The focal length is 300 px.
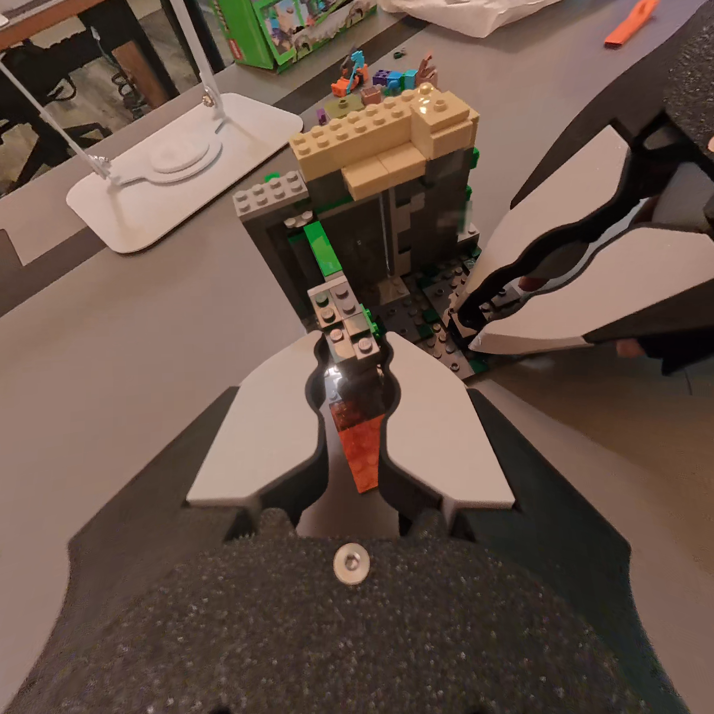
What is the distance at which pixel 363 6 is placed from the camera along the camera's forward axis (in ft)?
1.300

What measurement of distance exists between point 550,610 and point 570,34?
1.625 ft

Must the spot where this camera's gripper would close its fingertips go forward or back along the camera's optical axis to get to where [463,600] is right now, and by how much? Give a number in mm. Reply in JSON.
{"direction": "back", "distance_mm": 98}

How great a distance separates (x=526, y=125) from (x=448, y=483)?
0.321 m

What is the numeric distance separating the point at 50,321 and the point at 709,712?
0.421m

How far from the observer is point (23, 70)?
40.13 inches

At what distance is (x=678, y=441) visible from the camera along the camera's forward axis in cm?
13.9

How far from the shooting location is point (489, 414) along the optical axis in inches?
3.33

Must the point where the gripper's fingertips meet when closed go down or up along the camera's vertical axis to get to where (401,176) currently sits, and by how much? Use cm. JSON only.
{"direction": "up", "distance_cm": 6.6}

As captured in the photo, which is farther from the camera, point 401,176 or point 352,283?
point 352,283

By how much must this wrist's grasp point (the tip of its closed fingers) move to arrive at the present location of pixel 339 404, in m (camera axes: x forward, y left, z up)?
(0.017, 0.008, -0.034)

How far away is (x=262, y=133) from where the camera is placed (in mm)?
310

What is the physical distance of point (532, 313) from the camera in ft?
0.426

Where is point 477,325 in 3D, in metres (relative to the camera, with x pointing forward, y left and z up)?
(0.170, -0.068, 0.018)

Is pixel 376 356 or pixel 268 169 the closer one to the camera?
pixel 376 356

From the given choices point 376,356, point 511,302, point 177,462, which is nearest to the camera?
point 177,462

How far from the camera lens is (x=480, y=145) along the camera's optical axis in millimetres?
255

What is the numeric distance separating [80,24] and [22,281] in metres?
1.507

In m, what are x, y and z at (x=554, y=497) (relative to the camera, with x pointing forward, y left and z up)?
(0.064, -0.042, -0.030)

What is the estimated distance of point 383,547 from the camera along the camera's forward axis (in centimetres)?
5.1

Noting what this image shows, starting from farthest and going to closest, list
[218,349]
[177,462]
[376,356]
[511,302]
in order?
[218,349], [511,302], [376,356], [177,462]

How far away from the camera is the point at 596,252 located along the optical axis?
11.2 cm

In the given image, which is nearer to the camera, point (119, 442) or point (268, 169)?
point (119, 442)

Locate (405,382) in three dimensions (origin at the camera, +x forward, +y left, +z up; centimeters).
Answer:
(9.6, -1.6, -0.8)

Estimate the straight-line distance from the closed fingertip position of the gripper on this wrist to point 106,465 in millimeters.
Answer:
169

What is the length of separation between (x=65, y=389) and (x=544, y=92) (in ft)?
1.515

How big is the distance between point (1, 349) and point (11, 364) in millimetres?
23
